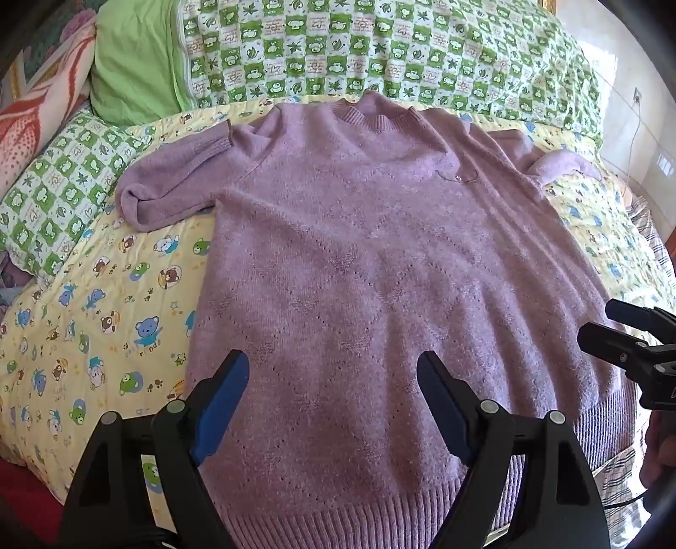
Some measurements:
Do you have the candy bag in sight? no
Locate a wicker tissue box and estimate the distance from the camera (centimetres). no wicker tissue box visible
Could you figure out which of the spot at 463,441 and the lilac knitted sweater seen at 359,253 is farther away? lilac knitted sweater seen at 359,253
